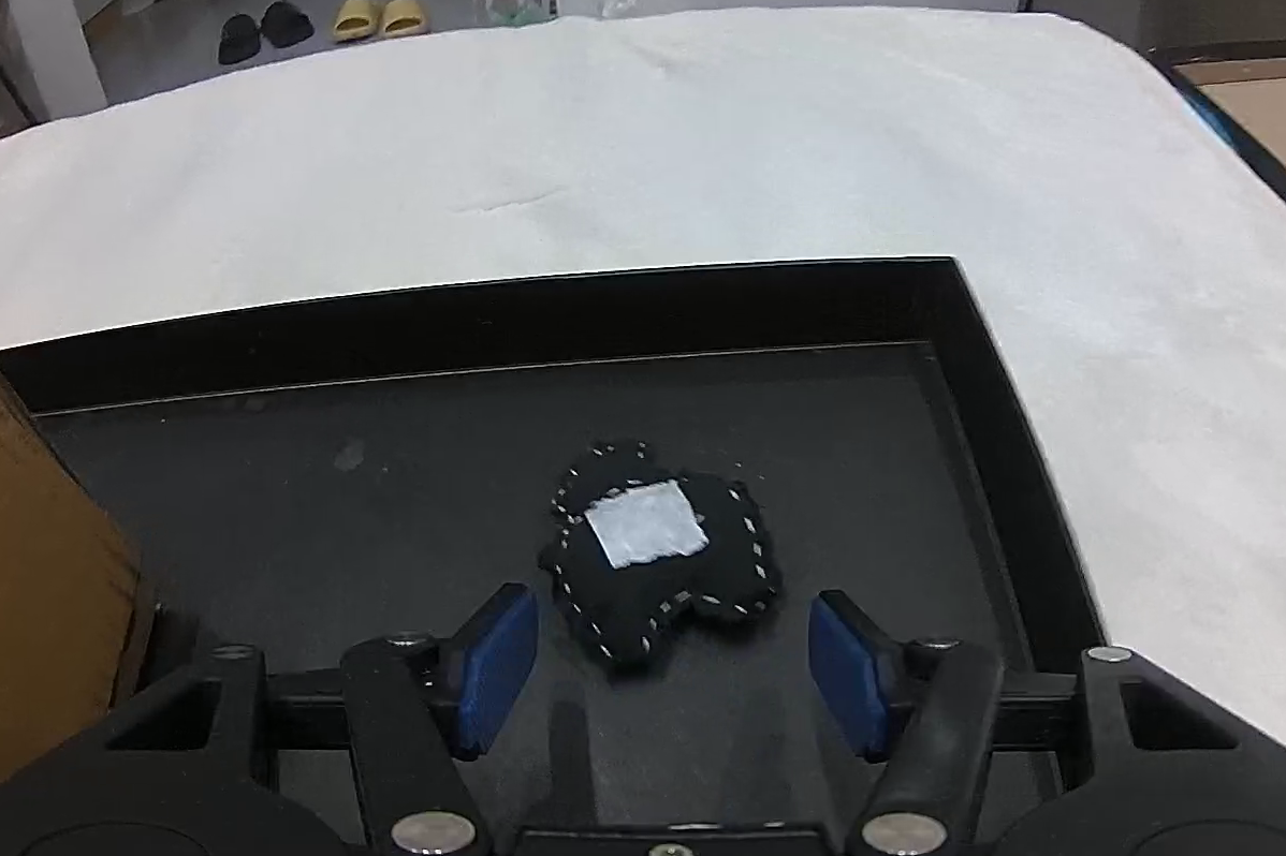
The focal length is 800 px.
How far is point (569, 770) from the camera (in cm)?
16.8
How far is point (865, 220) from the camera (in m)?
0.321
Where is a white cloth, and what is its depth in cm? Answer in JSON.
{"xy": [757, 176], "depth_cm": 34.5}
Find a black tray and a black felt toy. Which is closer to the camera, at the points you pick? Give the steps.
Black tray: at (993, 390), depth ≈ 20.7 cm
Black felt toy: at (655, 551), depth ≈ 18.3 cm
Comparison: 18.3 < 20.7
Closer to the camera: black felt toy
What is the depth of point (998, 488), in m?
0.205
